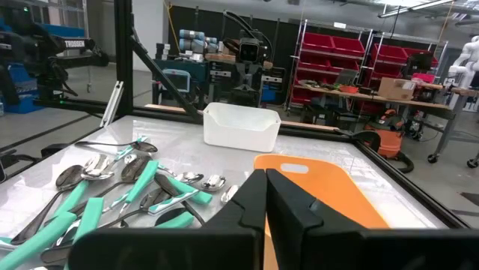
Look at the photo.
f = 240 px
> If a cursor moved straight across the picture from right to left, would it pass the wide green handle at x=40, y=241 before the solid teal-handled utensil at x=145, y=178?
no
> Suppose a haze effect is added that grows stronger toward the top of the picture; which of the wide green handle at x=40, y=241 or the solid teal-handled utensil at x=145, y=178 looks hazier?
the solid teal-handled utensil
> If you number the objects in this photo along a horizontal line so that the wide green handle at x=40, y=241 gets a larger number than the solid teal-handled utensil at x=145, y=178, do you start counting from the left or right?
right
